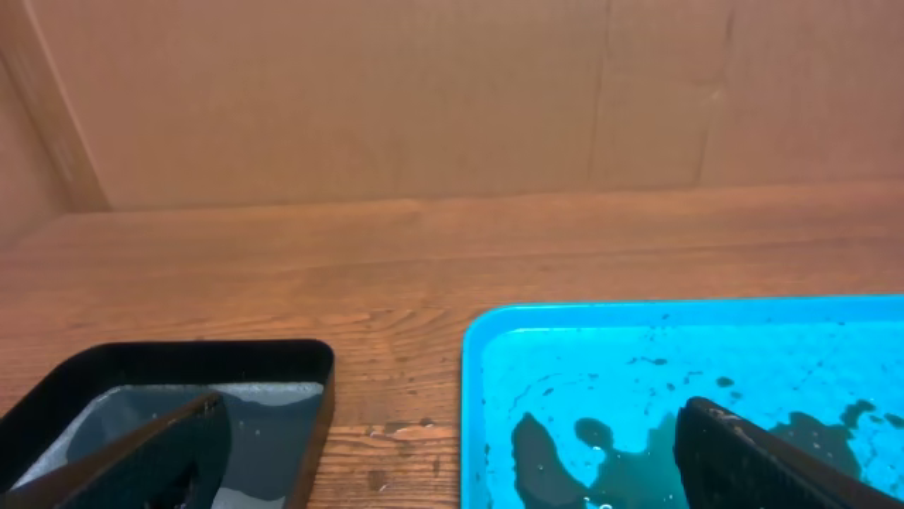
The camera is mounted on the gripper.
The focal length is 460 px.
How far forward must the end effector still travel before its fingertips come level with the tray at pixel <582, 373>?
Still 18.4 centimeters.
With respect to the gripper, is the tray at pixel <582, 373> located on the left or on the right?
Confirmed: right.
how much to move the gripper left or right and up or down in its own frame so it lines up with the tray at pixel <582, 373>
Move the gripper 9.2 centimeters to the right and 14.5 centimeters down.
